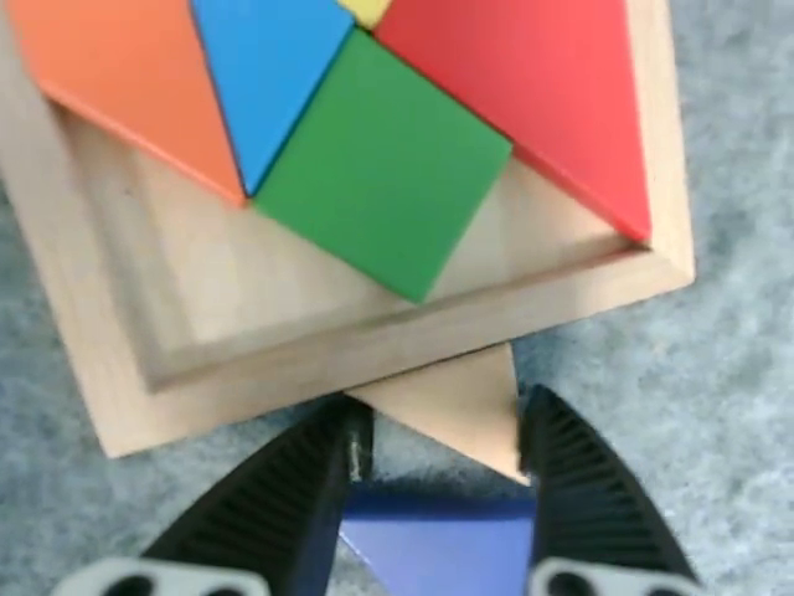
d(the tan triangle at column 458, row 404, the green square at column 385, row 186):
4.7 centimeters.
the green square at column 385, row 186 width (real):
3.4 centimeters.
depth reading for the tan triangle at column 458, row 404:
11.5 centimeters.
